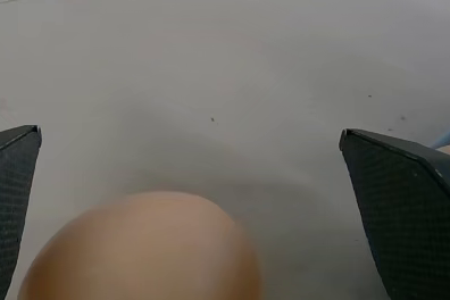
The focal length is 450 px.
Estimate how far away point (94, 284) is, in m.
0.078
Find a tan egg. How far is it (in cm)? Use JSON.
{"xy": [141, 296], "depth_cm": 7.6}
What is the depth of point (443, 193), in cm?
6.6
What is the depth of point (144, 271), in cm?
7.9
